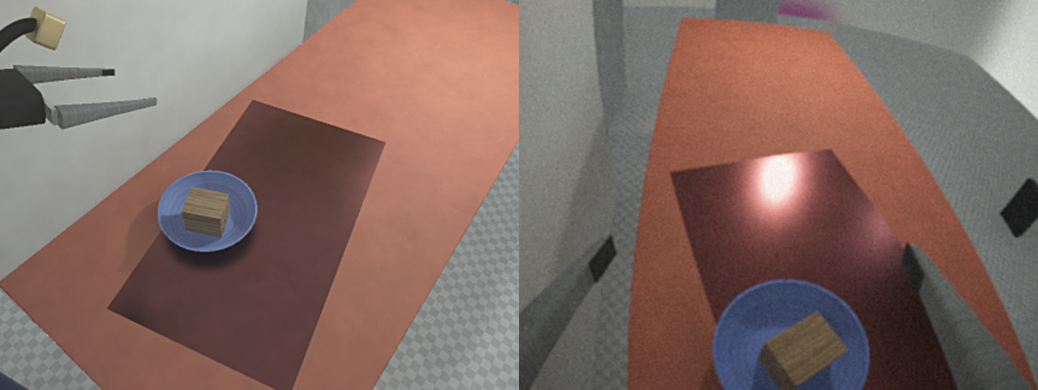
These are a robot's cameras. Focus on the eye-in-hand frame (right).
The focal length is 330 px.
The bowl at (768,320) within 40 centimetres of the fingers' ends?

yes

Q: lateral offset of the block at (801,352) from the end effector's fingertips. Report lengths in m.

right: 0.030 metres

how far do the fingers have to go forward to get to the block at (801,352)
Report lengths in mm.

105 millimetres

